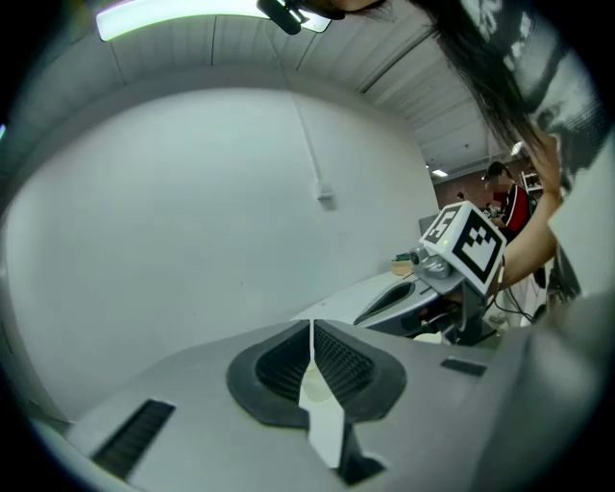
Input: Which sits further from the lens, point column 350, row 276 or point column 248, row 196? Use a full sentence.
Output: Seen from the camera, of point column 248, row 196 and point column 350, row 276 the further one is point column 350, row 276.
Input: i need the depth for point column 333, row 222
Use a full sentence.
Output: Seen from the camera, point column 333, row 222 lies at a depth of 82.7 centimeters.
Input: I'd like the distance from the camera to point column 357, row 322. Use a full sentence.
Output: Point column 357, row 322 lies at roughly 14.9 centimeters from the camera.
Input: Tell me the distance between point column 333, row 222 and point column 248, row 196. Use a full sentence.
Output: Point column 333, row 222 and point column 248, row 196 sit about 48.1 centimeters from each other.
